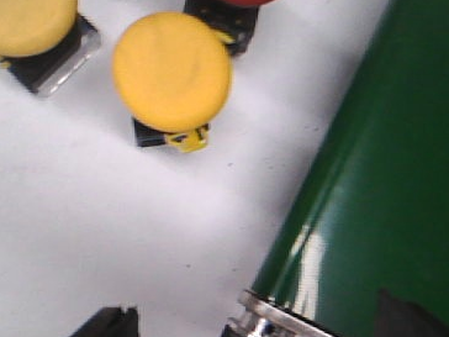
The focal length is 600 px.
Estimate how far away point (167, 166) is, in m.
0.26
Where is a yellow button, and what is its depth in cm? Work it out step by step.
Location: (172, 62)
Edges: (145, 18), (199, 126)
Size in the image = √((199 − 145)² + (126 − 18)²) = 121 px
True size ≈ 3.8 cm
Depth = focal length × true size / size in the image = 600 × 3.8 / 121 = 18.8 cm
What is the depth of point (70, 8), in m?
0.19
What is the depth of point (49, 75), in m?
0.23
